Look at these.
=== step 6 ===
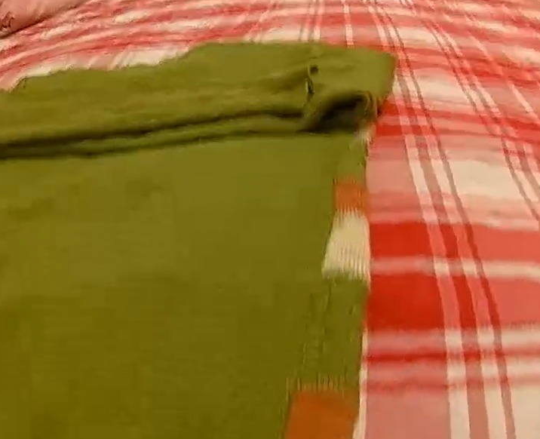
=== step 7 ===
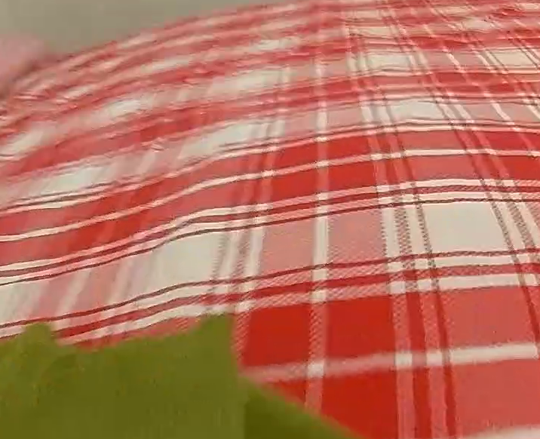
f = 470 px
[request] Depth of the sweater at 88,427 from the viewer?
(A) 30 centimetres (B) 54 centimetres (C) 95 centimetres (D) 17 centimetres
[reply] D
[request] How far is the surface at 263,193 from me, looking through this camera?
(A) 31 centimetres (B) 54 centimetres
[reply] A
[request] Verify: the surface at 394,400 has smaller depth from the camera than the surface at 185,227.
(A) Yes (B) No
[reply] A
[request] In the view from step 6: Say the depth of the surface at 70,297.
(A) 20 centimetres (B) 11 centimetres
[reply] A
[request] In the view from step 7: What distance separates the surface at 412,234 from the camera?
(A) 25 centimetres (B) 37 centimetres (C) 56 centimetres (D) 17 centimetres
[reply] A
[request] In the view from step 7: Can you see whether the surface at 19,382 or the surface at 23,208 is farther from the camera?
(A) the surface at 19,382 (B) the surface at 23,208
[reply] B
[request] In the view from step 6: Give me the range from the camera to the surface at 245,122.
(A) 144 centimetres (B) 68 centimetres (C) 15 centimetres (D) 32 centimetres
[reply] D
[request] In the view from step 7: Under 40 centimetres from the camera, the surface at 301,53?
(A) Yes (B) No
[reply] B
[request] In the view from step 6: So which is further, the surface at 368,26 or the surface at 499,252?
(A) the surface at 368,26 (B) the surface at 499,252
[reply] A
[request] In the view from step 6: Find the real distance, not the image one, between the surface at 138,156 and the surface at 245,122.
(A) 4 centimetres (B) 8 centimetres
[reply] B
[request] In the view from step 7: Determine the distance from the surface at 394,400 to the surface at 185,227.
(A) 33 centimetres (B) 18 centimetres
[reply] B
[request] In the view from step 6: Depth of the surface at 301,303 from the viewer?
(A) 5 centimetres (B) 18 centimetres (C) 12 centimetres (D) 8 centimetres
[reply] B
